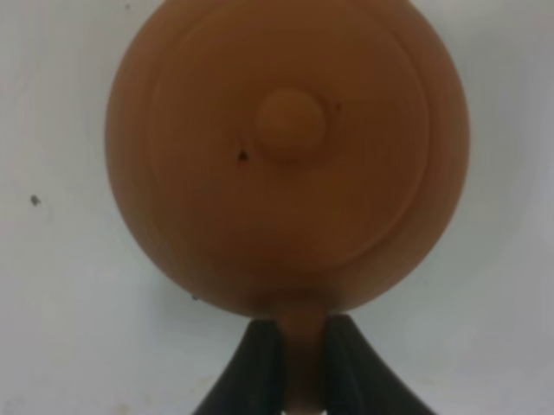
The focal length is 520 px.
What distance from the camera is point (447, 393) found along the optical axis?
7.03 inches

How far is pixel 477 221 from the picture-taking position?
17.6 cm

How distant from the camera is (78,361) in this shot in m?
0.176

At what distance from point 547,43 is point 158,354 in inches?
6.52

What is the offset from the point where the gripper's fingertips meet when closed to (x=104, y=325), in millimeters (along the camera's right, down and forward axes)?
(-62, 8, 56)

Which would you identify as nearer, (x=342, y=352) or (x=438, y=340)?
(x=342, y=352)

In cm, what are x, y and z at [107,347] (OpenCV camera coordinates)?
(-5.6, 4.6, 17.6)

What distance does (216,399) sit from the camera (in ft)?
0.274

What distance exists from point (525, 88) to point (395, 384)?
0.419 feet

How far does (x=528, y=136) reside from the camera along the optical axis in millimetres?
175

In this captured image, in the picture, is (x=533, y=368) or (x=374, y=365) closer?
(x=374, y=365)

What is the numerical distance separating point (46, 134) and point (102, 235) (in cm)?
3.8

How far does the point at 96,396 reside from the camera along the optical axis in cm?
17.6

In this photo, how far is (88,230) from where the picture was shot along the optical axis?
17.4 cm

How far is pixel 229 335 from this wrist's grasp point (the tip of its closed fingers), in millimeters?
61

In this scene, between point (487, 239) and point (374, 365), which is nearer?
point (374, 365)

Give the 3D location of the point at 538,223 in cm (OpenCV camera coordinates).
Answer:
(8.8, 0.4, 17.7)

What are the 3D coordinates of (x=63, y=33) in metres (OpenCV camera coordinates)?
(-0.069, -0.058, 0.171)

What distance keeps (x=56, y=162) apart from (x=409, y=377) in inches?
5.44

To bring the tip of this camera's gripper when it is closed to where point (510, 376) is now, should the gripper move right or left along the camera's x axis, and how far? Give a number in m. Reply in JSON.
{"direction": "right", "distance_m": 0.075}

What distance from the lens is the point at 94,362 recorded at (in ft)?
0.578

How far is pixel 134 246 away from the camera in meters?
0.174

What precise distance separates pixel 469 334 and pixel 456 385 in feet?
0.059

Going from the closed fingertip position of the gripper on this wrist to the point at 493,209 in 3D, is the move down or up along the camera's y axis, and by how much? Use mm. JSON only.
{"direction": "up", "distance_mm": 31}
